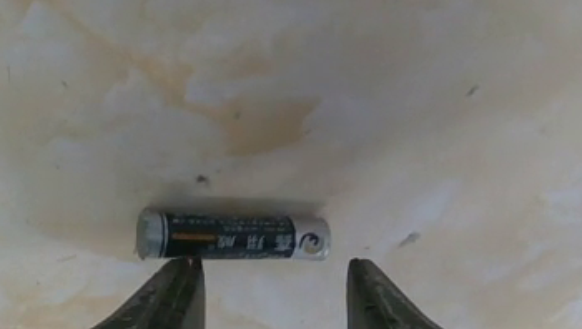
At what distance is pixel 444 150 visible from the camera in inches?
6.53

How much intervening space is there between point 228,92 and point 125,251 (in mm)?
45

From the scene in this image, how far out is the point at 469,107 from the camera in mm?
160

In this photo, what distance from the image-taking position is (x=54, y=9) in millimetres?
118

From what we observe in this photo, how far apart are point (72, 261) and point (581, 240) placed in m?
0.140

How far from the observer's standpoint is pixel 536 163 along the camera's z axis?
17.8 centimetres

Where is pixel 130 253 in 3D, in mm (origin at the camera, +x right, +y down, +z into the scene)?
(-35, 20, 158)

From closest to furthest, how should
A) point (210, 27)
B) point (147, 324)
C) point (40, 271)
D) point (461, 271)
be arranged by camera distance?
1. point (147, 324)
2. point (210, 27)
3. point (40, 271)
4. point (461, 271)

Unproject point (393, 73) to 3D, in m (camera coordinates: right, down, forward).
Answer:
(0.021, -0.018, 0.148)

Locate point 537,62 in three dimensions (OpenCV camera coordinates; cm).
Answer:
(5.4, -2.2, 15.7)

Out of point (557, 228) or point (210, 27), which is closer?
point (210, 27)

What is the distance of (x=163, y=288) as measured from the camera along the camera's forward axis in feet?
0.396

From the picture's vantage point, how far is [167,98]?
0.135 meters

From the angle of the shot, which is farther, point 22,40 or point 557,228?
point 557,228

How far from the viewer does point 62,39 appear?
122mm

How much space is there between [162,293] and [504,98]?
89 millimetres

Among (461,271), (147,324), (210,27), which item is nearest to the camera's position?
(147,324)

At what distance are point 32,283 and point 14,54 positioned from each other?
5.6 centimetres

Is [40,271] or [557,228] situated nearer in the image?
[40,271]

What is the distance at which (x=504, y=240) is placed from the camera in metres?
0.195

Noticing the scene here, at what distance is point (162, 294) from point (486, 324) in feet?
0.441

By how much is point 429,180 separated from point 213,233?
2.11 inches

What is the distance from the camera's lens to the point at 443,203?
0.584ft
